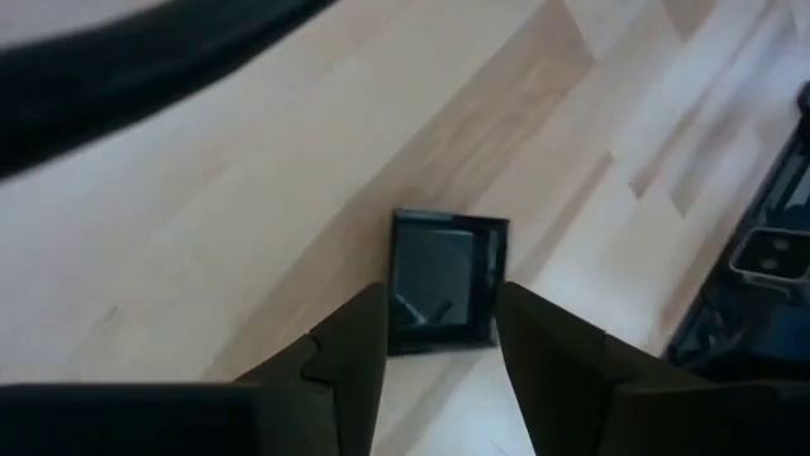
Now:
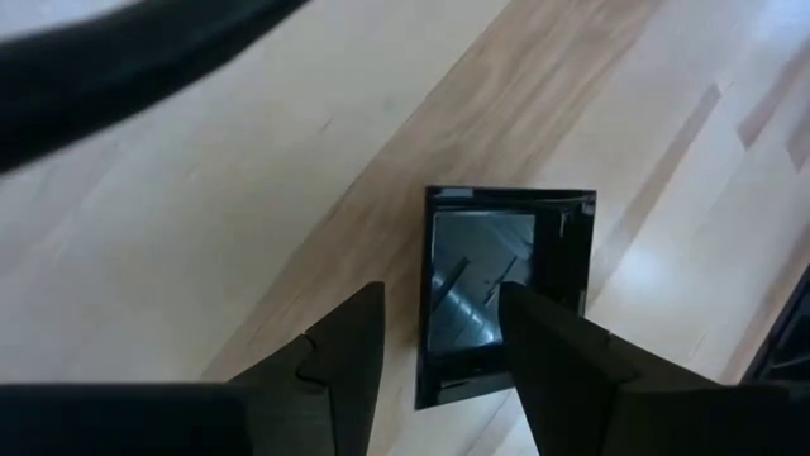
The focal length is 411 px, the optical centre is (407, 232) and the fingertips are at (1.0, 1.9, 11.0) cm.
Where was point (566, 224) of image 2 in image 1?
[493, 243]
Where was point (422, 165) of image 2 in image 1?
[390, 198]
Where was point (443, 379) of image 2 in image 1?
[405, 341]
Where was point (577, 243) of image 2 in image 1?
[497, 255]
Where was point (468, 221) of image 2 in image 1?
[424, 235]
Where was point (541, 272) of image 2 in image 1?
[476, 277]
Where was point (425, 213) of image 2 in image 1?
[392, 229]
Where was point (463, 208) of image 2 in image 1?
[420, 226]
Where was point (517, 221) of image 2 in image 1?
[459, 237]
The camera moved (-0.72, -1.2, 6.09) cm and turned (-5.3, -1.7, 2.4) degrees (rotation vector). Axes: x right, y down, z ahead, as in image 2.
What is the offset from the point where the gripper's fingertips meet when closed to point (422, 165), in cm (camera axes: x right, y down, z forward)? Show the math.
Match in image 1: (390, 198)
Lens distortion: small
Without the rotation = (390, 198) rotated by (5.3, 1.7, -2.4) degrees = (400, 160)
Disparity in x = 400 - 422 = -22 px
Pixels from centre = 400 - 407 = -7 px
Depth = (focal length * move right - pixels from centre * move ahead) / disparity = (411 * (-0.72) - (-7) * 6.09) / (-22) = (-295.92 - (-42.63)) / (-22) = -253.29 / (-22) = 11.5 cm
Right of the camera = (x - centre x) * depth / focal length = (422 - 407) * 11.5 / 411 = 0.4 cm
Down from the camera = (y - centre y) * depth / focal length = (165 - 232) * 11.5 / 411 = -1.9 cm
From the fingertips = (right, down, depth) - fingertips = (0.4, -1.9, 11.5) - (1.0, 1.9, 11.0) = (-0.6, -3.8, 0.5) cm
Is that point where the fingertips would close? no
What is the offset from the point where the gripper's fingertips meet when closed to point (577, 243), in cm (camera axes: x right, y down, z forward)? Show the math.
Match in image 1: (497, 255)
Lens distortion: small
Without the rotation = (497, 255) rotated by (5.3, 1.7, -2.4) degrees = (510, 213)
Disparity in x = 510 - 577 = -67 px
Pixels from centre = 510 - 407 = 103 px
Depth = (focal length * move right - pixels from centre * move ahead) / disparity = (411 * (-0.72) - 103 * 6.09) / (-67) = (-295.92 - 627.27) / (-67) = -923.19 / (-67) = 13.8 cm
Right of the camera = (x - centre x) * depth / focal length = (577 - 407) * 13.8 / 411 = 5.7 cm
Down from the camera = (y - centre y) * depth / focal length = (243 - 232) * 13.8 / 411 = 0.4 cm
From the fingertips = (right, down, depth) - fingertips = (5.7, 0.4, 13.8) - (1.0, 1.9, 11.0) = (4.7, -1.5, 2.8) cm
Is that point where the fingertips would close? no
